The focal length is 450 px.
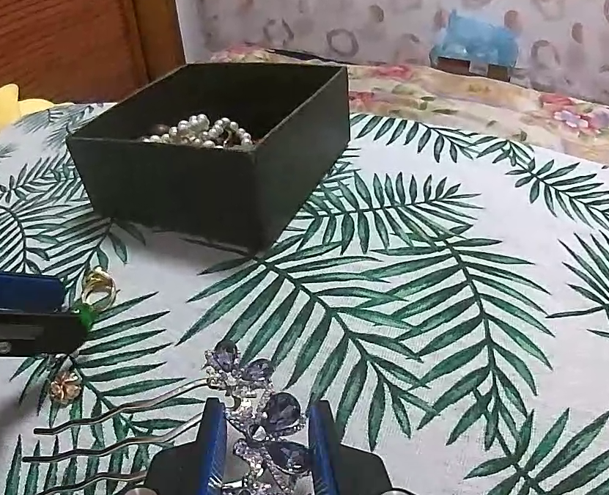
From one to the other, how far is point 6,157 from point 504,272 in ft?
1.46

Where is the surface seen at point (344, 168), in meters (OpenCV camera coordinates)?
(0.026, -0.051, 0.286)

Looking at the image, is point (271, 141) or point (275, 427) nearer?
point (275, 427)

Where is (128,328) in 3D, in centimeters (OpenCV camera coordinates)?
(-8.0, 3.6, 19.2)

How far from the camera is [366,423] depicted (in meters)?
0.15

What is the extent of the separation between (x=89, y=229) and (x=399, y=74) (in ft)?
4.11

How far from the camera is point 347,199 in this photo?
25.8 cm

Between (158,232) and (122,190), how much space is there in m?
0.03

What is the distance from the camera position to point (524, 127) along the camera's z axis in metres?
1.03

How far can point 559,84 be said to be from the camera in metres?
1.70

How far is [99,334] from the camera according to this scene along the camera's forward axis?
0.19m

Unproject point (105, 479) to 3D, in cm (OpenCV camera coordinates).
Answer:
(-7.1, 8.2, 13.5)

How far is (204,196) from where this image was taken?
0.22 metres

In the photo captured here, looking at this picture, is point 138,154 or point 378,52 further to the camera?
point 378,52

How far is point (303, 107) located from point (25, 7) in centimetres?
110.3

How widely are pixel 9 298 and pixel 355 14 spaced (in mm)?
2108

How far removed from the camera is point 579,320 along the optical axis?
0.583 ft

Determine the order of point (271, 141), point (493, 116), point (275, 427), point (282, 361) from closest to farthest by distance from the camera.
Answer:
1. point (275, 427)
2. point (282, 361)
3. point (271, 141)
4. point (493, 116)

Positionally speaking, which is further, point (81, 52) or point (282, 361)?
point (81, 52)

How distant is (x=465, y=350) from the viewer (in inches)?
6.75

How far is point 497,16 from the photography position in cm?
168.1

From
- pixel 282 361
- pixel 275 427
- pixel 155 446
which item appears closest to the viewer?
pixel 275 427
